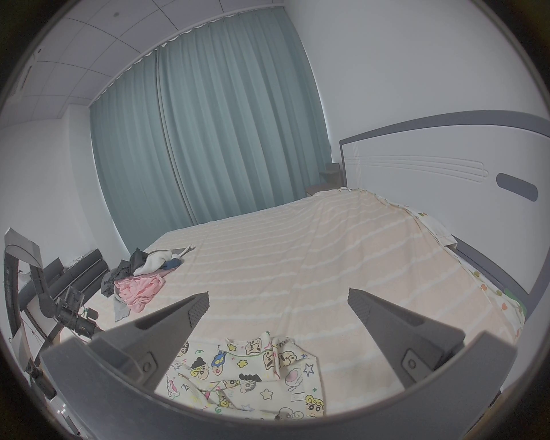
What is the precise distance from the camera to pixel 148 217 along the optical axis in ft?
5.361

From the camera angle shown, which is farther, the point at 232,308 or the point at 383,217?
the point at 383,217

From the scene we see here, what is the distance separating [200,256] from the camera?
772 millimetres

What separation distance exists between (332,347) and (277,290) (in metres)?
0.235

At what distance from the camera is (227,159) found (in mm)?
1465

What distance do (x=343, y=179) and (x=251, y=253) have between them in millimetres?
1162

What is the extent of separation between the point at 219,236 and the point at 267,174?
85.3 centimetres

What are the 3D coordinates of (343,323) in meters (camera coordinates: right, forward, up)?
(0.155, 0.273, -0.233)

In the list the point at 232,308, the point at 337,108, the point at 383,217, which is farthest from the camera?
the point at 337,108

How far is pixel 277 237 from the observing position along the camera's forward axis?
0.773 metres

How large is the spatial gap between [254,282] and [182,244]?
814mm

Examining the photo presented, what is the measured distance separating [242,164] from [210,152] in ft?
1.269

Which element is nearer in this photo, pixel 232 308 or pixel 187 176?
pixel 232 308

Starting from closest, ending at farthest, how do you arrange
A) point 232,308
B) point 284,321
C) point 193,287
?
point 284,321 < point 232,308 < point 193,287

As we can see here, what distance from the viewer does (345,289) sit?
35.1 centimetres

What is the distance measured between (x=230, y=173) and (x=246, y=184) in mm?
206

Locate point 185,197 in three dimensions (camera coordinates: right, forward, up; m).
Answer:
(-1.059, 1.586, 0.265)

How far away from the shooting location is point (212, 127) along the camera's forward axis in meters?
1.315

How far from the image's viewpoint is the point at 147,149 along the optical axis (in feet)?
4.398

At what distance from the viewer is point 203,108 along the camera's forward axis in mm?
1239

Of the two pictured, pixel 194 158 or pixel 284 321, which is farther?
pixel 194 158

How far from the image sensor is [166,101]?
3.810ft

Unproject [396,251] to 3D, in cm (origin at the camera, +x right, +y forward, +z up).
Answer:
(35.1, 34.7, -9.0)
